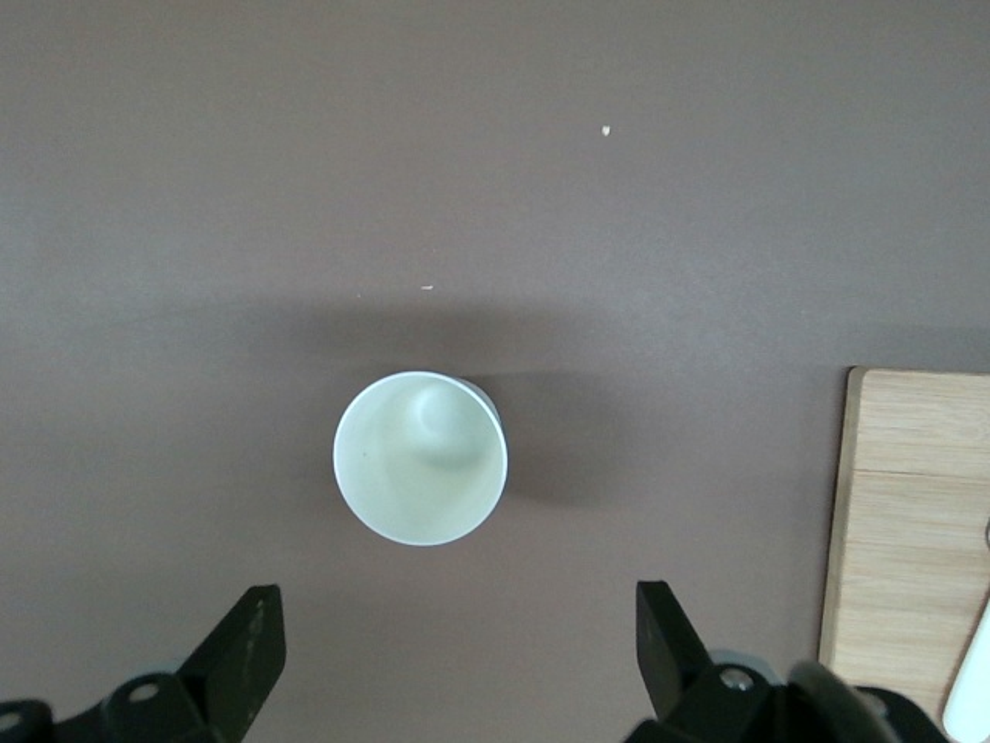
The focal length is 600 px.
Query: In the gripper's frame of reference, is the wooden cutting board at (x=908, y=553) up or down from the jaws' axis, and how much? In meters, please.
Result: down by 0.049 meters
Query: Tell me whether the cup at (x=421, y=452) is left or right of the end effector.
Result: left
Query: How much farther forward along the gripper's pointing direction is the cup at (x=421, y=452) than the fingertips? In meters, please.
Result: approx. 0.176 meters
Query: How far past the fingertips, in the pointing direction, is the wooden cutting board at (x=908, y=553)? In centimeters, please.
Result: approx. 13.5 centimeters
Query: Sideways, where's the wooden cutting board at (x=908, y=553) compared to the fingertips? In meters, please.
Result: right by 0.223 meters
